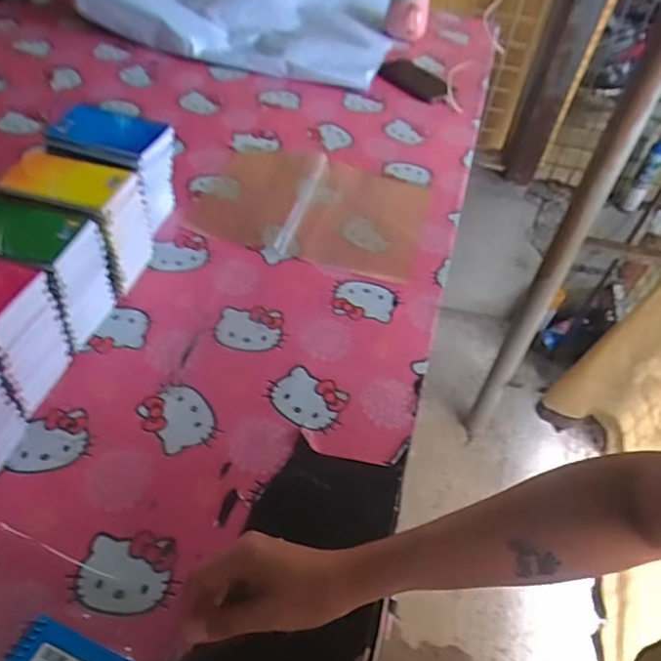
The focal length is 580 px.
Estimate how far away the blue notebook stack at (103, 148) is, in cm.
76.2
